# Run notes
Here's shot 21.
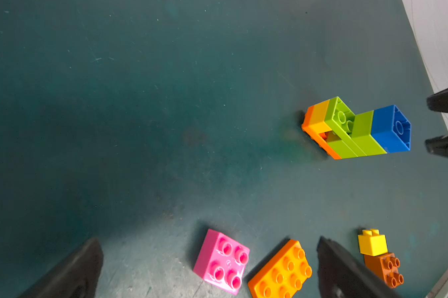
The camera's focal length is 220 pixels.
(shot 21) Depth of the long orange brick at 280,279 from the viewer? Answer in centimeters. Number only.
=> 19.0
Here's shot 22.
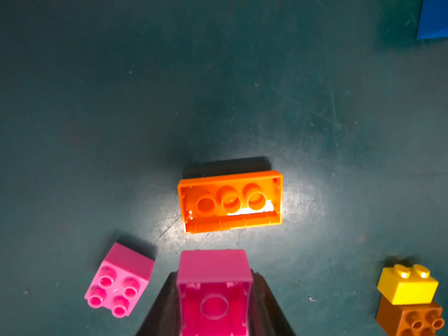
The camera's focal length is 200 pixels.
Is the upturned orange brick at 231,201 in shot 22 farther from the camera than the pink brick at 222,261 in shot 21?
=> no
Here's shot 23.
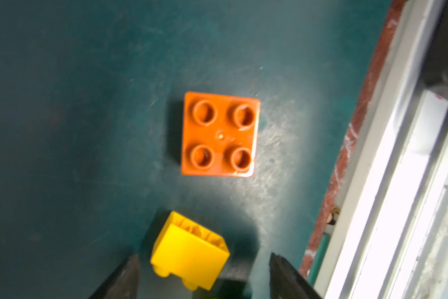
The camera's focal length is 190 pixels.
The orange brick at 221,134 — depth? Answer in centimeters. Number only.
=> 8.0
